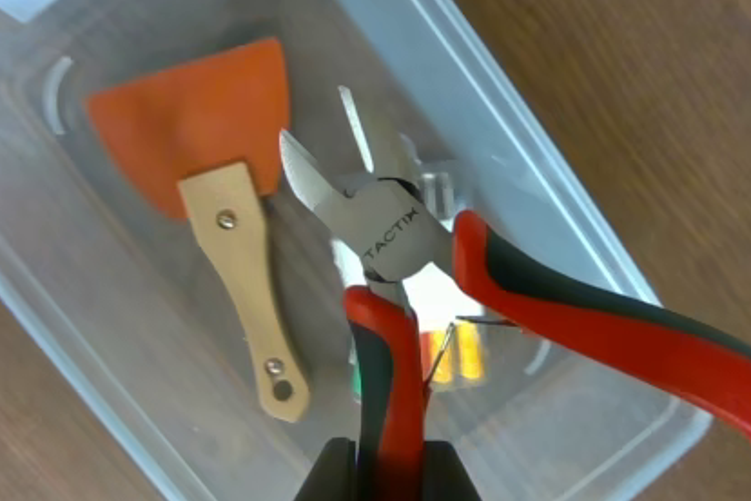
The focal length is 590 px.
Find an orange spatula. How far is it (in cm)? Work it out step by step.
Position in the image: (191, 124)
Edges: (179, 65), (288, 419)
Apparent size = sqrt((288 - 179)^2 + (419 - 65)^2) = 370 px
Actual size: about 18.1 cm
Depth = focal length * actual size / apparent size = 590 * 18.1 / 370 = 28.9 cm
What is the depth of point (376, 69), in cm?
30.4
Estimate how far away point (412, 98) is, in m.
0.304
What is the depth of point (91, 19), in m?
0.295
